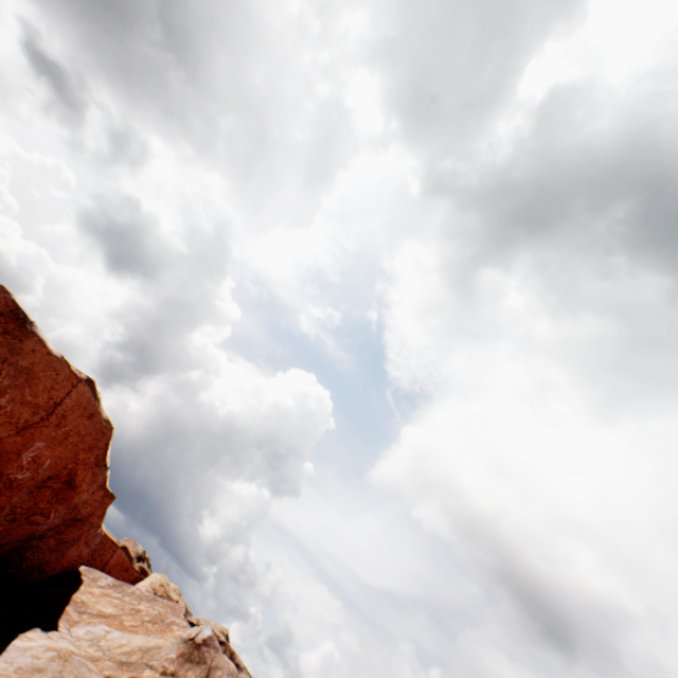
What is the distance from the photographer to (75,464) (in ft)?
61.1

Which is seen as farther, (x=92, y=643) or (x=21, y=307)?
(x=92, y=643)

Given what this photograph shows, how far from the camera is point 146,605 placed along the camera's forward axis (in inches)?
1003

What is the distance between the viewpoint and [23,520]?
18625 mm

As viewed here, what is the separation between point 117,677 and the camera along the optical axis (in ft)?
51.4

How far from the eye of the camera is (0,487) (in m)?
15.6

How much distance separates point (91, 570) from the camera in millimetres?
27594

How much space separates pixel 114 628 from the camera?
21.5 m

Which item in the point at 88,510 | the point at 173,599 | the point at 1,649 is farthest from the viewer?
the point at 173,599

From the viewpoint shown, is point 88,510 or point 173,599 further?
point 173,599

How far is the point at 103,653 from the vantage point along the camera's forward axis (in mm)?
18031

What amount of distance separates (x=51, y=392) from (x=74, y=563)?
18841mm

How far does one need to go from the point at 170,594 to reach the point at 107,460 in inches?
1236

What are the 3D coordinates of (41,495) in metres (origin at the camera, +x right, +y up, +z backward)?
(-16.13, -8.48, -18.41)

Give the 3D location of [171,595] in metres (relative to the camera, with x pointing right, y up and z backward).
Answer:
(-20.40, -31.21, -41.19)

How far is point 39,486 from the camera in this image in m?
17.9

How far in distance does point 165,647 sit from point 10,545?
35.2 ft

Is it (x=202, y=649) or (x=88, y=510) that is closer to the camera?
(x=202, y=649)

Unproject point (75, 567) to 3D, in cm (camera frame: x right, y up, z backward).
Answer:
(-1988, -1724, -2559)

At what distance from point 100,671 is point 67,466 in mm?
9427

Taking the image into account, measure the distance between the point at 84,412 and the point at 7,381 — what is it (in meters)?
4.29

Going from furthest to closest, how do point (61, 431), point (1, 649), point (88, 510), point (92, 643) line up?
point (88, 510) → point (92, 643) → point (61, 431) → point (1, 649)

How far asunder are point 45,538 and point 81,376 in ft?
46.1
